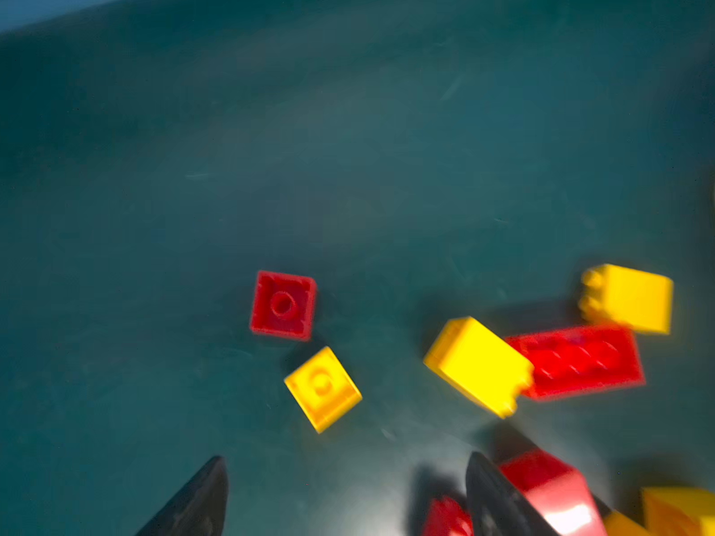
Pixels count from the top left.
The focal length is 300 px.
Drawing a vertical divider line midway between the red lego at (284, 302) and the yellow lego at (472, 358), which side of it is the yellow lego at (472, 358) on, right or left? Right
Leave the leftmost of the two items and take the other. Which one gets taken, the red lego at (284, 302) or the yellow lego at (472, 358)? The yellow lego
